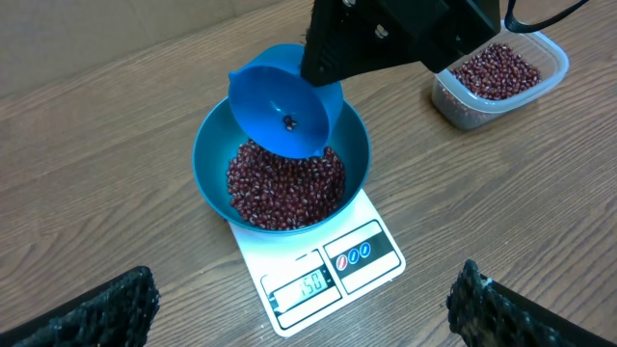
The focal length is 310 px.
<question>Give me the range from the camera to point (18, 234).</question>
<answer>36.3 centimetres</answer>
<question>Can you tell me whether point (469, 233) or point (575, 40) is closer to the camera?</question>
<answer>point (469, 233)</answer>
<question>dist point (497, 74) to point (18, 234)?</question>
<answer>64.1 centimetres</answer>
